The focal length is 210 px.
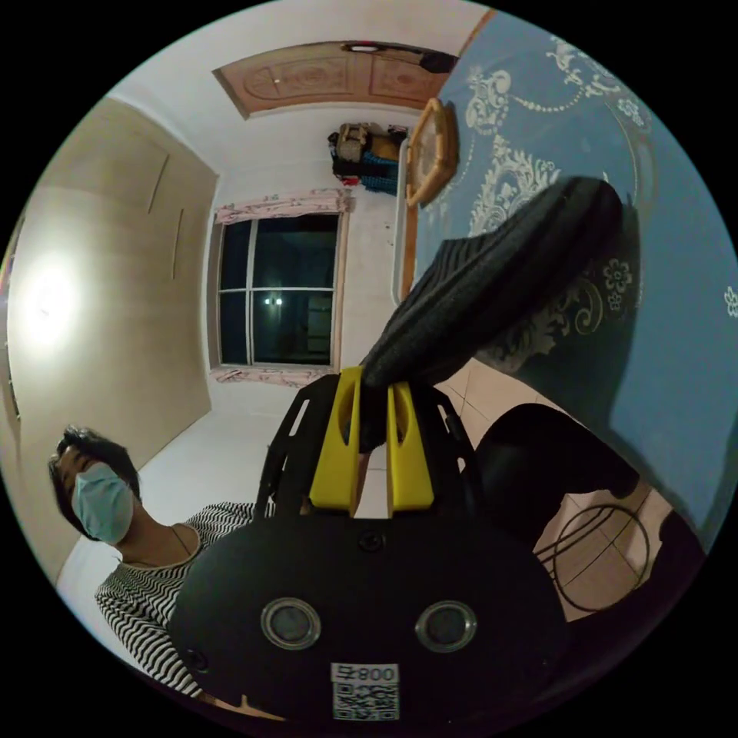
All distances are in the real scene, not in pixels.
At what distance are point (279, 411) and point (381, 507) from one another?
2.345 meters

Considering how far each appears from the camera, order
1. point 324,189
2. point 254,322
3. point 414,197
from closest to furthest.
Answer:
point 414,197 < point 324,189 < point 254,322

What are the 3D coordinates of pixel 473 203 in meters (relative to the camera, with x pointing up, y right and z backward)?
(0.450, 0.270, -0.419)

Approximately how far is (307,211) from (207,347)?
2.737 meters

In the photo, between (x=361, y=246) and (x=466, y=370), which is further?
(x=361, y=246)

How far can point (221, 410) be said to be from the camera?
341.0 centimetres

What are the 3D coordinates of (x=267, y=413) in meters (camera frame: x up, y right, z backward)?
(-0.669, -1.794, -3.474)

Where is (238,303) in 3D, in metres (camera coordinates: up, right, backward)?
(1.250, -2.297, -3.218)

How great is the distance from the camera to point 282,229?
2.869 metres

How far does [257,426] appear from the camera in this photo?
124.69 inches

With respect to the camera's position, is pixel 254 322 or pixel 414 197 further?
pixel 254 322

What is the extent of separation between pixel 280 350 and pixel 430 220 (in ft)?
11.012

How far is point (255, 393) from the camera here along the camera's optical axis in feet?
11.042

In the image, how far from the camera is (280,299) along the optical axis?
3.271 meters

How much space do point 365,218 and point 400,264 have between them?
2464mm

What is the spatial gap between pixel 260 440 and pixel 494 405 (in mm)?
3015

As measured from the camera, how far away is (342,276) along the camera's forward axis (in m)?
2.967

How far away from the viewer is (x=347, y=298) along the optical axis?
305.2 cm

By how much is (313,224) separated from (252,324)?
6.366 ft

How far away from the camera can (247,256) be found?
298.2 cm

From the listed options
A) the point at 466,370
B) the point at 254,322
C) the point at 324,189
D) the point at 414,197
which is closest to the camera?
the point at 414,197

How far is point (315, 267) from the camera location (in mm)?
3132
